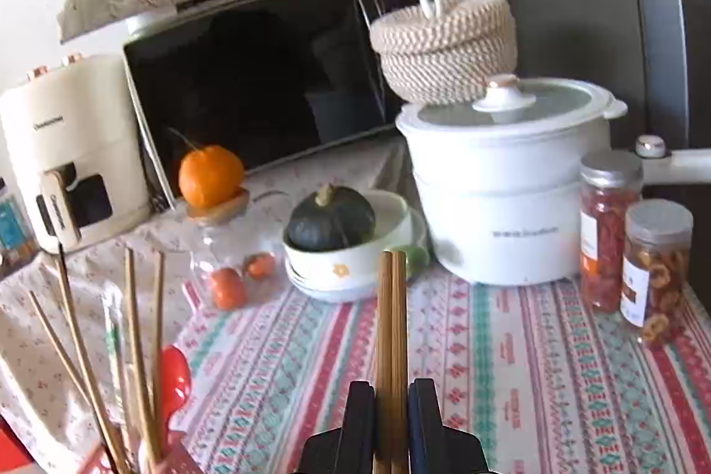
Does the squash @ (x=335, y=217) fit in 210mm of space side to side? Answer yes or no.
Yes
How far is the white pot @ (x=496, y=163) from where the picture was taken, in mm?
409mm
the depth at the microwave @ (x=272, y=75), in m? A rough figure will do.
0.61m
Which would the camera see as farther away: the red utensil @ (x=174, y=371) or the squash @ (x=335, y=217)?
The squash
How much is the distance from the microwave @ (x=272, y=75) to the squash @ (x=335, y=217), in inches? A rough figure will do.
10in
